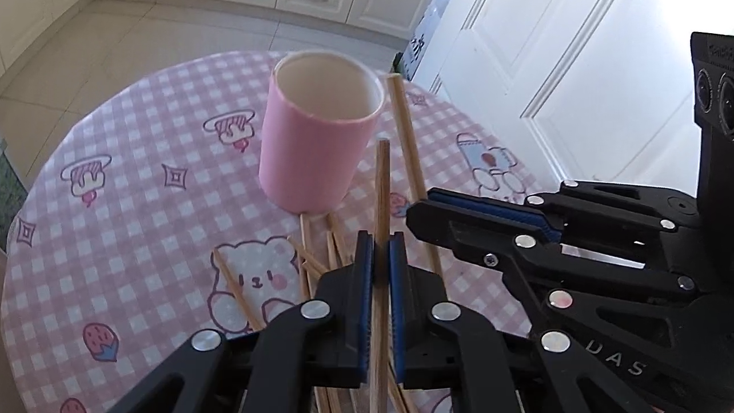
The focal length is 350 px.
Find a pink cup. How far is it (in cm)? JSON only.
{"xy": [326, 102], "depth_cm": 27.2}
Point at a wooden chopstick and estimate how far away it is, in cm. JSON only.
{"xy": [395, 84], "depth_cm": 19.8}
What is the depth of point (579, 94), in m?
0.500
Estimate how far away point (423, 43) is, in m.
1.302
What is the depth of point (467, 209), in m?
0.138
